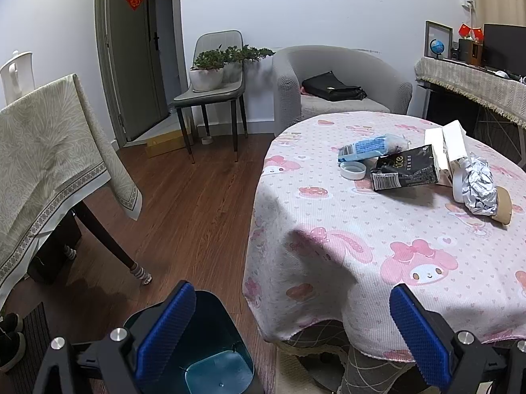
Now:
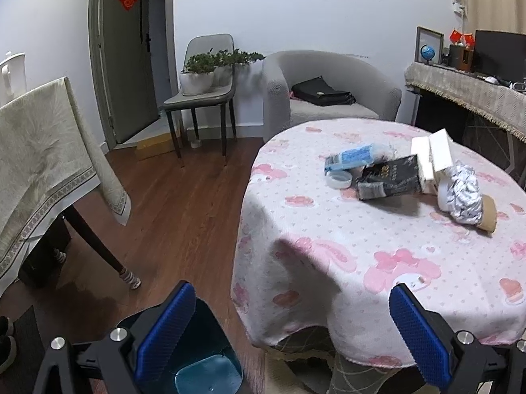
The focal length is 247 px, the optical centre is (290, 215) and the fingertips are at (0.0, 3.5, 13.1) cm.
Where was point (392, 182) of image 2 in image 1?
[406, 172]
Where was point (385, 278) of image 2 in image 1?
[402, 269]
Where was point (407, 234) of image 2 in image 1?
[423, 225]
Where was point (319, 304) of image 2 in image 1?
[333, 297]
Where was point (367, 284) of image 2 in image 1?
[383, 275]
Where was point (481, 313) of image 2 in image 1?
[498, 305]
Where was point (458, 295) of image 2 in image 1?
[475, 287]
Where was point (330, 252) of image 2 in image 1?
[345, 242]
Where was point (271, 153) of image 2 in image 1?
[284, 145]
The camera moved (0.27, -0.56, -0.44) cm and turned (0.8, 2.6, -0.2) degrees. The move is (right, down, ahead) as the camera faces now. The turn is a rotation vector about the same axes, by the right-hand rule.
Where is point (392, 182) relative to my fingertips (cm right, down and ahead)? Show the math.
Match in image 1: (406, 172)
Lens distortion: too large to triangulate
Estimated depth: about 23.1 cm
Right of the camera: about 10.2 cm
Down from the camera: about -3.4 cm
Offset = (right, down, depth) - fingertips = (10.2, -3.4, 23.1) - (0.0, 3.5, 13.1) = (10.2, -6.9, 10.0) cm
Between the fingers? no
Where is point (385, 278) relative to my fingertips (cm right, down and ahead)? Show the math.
Match in image 1: (402, 269)
Lens distortion: too large to triangulate
Estimated depth: about 17.8 cm
Right of the camera: about 7.4 cm
Down from the camera: about 4.9 cm
Offset = (right, down, depth) - fingertips = (7.4, 4.9, 17.8) - (0.0, 3.5, 13.1) = (7.4, 1.4, 4.7) cm
Between the fingers? no
